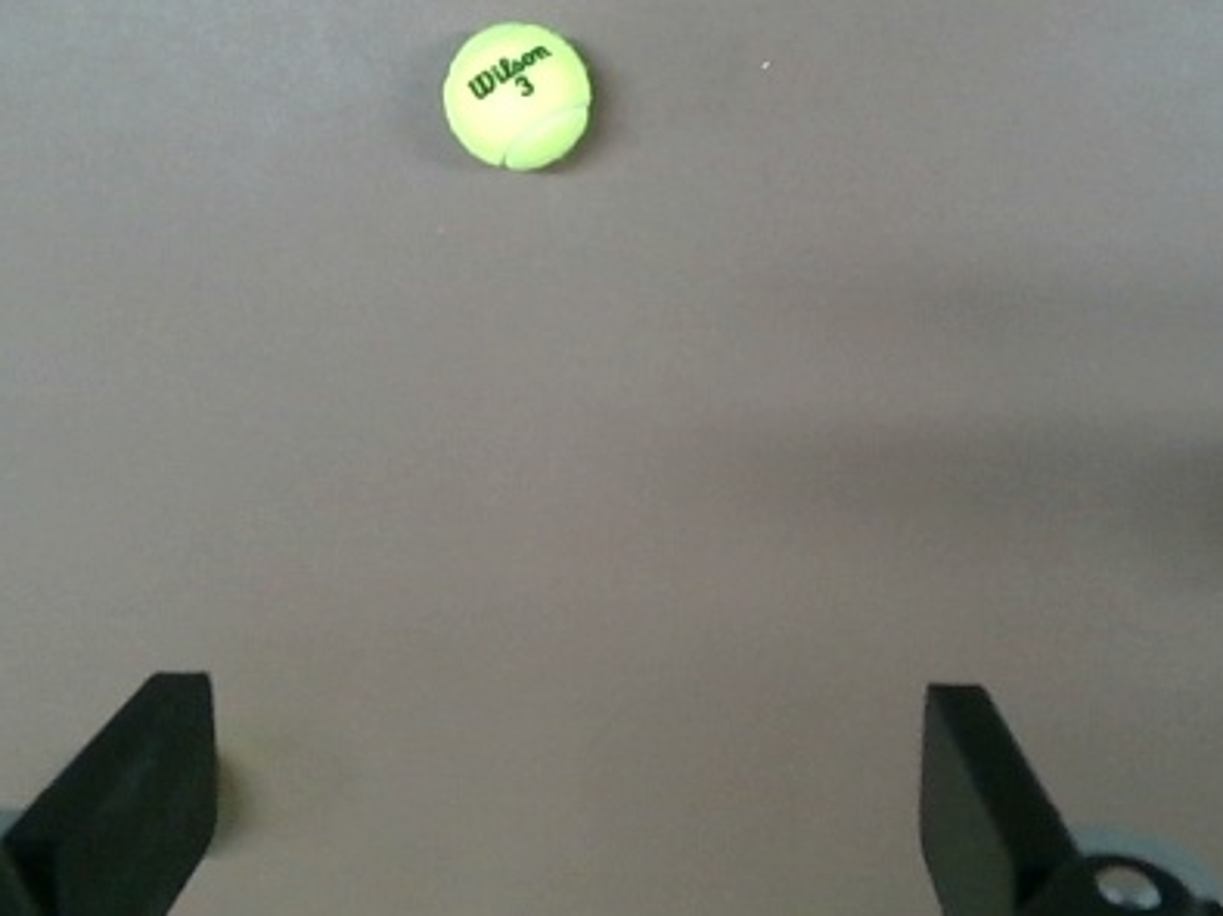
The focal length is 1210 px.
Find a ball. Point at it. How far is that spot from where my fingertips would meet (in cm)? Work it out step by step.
Where the fingertips would meet: pixel (570, 751), depth ≈ 16.4 cm
Ball: pixel (516, 88), depth ≈ 54.6 cm
Ahead = object depth - fingertip depth = 54.6 - 16.4 = 38.2 cm
Right of the fingertips ≈ -4.8 cm
Down from the fingertips ≈ -15.6 cm
Straight-line distance = sqrt(ahead^2 + right^2 + down^2) = sqrt(38.2^2 + (-4.8)^2 + (-15.6)^2) = 41.5 cm
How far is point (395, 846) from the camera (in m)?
0.666
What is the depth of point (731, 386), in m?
0.630
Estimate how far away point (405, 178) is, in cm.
61.6
